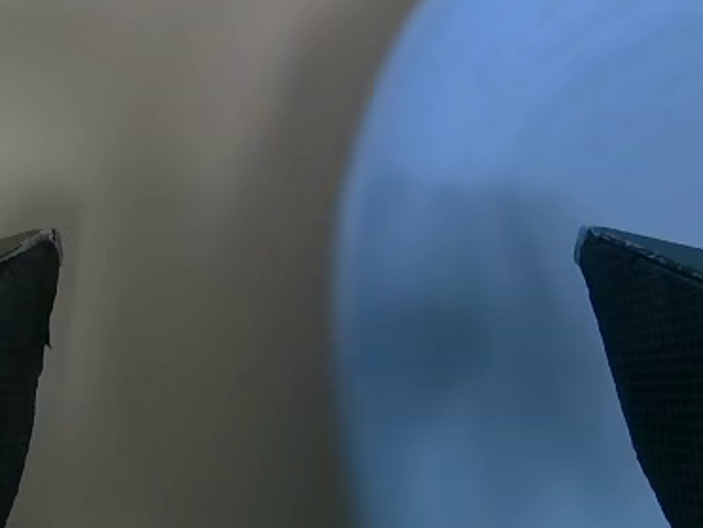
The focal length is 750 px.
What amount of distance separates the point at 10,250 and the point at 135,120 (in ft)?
0.127

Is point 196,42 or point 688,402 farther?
point 196,42

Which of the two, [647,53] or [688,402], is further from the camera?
[647,53]

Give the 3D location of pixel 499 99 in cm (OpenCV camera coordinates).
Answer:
(2.4, -2.7, 12.2)

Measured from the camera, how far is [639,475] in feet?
0.357

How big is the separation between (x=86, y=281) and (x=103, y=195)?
1.3 centimetres

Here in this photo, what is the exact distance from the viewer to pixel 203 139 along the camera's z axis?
0.115 m

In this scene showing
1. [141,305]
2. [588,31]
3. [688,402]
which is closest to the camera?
[688,402]

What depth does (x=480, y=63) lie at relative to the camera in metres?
0.120

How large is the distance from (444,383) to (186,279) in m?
0.039

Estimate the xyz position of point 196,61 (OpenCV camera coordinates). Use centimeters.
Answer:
(-2.5, -3.3, 11.8)

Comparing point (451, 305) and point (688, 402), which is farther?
point (451, 305)

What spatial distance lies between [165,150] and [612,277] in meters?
0.066

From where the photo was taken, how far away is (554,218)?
4.79 inches

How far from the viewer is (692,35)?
0.139 m

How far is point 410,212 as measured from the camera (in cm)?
11.1

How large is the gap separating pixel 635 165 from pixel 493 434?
55mm

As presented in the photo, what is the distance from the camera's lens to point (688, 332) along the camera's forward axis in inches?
3.31

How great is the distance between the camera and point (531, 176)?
0.402 ft

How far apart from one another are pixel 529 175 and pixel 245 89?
0.047 m

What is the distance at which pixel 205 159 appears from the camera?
0.115 meters

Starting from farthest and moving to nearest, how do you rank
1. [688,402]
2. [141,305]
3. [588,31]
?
[588,31] > [141,305] > [688,402]

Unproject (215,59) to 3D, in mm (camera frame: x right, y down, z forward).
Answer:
(-22, -34, 119)
